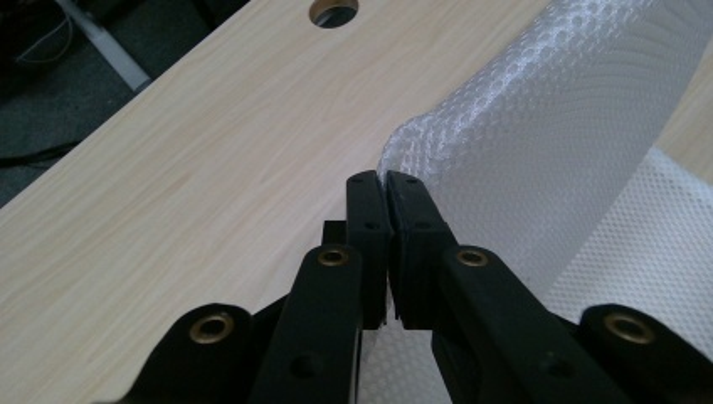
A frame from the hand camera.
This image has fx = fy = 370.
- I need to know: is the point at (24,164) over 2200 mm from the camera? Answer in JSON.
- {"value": false}
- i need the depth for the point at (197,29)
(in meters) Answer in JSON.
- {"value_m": 1.276}
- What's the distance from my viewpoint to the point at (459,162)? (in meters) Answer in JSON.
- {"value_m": 0.125}
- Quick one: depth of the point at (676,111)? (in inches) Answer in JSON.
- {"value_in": 10.4}
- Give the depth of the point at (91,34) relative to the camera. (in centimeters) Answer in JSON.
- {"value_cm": 131.9}
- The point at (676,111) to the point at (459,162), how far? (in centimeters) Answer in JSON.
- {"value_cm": 24.8}
